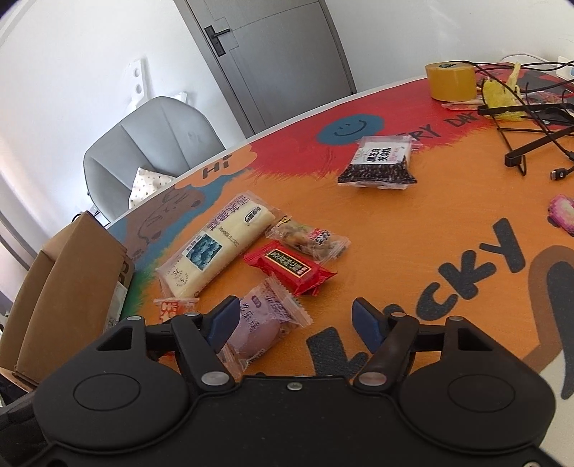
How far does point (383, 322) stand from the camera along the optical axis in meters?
0.096

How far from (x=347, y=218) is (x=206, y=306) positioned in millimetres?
143

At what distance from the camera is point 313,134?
368 millimetres

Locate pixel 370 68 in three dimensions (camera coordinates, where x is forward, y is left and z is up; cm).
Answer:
(130.3, -44.0, 98.2)

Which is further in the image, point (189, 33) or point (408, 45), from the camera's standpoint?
point (189, 33)

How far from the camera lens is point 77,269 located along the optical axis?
0.657ft

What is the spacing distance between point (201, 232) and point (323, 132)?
228 mm

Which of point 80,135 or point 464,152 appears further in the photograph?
point 80,135

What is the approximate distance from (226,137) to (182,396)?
1.934 m

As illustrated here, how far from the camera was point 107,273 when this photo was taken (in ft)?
0.777

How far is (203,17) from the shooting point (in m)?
1.181

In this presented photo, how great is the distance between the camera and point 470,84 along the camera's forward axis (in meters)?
0.277

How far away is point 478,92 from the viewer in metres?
0.303

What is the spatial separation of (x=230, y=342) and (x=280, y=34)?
1835 millimetres

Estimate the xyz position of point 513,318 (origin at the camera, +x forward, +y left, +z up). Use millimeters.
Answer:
(116, -132, -50)

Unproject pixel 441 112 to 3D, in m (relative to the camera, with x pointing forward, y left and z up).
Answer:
(0.296, -0.199, 0.168)

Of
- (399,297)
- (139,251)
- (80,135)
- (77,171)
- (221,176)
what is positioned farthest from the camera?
(77,171)

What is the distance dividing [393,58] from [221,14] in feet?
3.574

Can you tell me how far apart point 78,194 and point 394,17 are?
8.152 feet

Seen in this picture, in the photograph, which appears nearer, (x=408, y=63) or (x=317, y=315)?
(x=317, y=315)

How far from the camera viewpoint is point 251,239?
0.778ft

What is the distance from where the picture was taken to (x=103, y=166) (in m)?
0.685

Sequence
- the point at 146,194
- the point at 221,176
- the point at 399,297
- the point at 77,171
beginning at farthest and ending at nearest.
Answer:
the point at 77,171 > the point at 146,194 > the point at 221,176 > the point at 399,297
